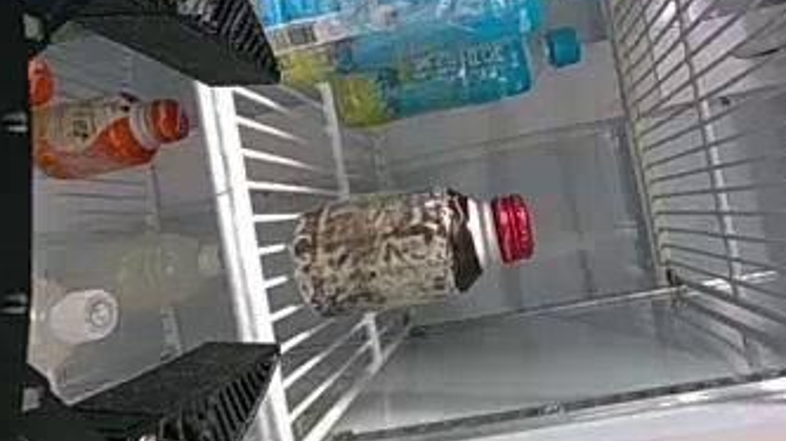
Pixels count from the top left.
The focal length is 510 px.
What depth does the camera see the red cap at pixel x=513, y=220 at? (Unit: millimeters) A rough figure will do. -> ~283mm.
The red-capped bottle at pixel x=393, y=251 — how long is it? (Unit: millimeters) A rough figure will do. -> ~128mm.
Does the red-capped bottle at pixel x=393, y=251 fit in 90mm of space side to side? -> Yes.
How far is the red-capped bottle at pixel x=393, y=251 from where the picture was taken? (Unit: millimeters) A rough figure will do. -> ~272mm.
